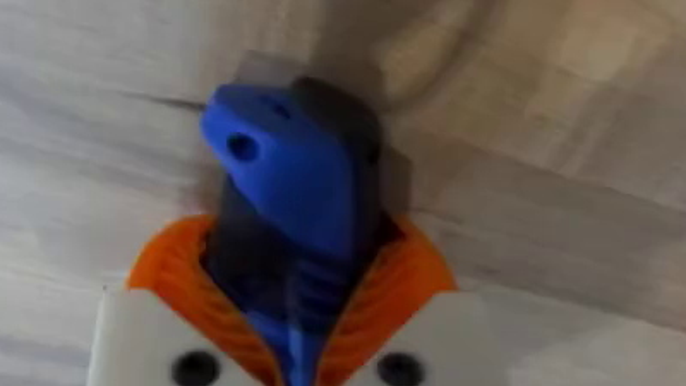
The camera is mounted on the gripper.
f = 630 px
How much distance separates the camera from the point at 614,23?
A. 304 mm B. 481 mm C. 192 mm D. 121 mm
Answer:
C. 192 mm
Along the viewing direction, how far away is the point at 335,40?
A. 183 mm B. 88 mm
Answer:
A. 183 mm
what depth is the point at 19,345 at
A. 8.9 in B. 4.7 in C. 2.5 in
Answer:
A. 8.9 in
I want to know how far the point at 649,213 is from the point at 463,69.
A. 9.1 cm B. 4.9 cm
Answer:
A. 9.1 cm
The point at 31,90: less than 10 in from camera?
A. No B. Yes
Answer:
B. Yes
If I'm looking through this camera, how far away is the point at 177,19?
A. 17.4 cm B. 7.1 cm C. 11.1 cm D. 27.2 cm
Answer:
A. 17.4 cm
